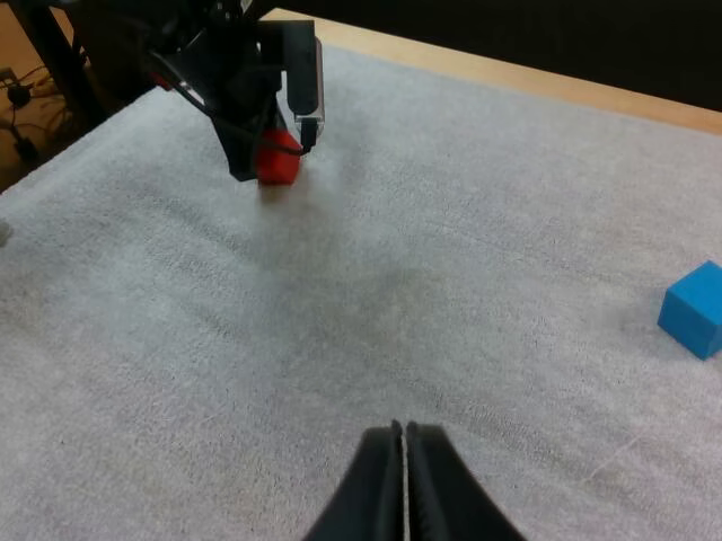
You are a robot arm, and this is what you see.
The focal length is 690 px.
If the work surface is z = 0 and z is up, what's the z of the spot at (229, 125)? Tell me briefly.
Its height is 0.096 m.
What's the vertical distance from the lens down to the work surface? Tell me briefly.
It's 0.404 m up.
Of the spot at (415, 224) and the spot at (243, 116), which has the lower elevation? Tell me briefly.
It's the spot at (415, 224).
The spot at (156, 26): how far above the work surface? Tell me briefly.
Its height is 0.190 m.
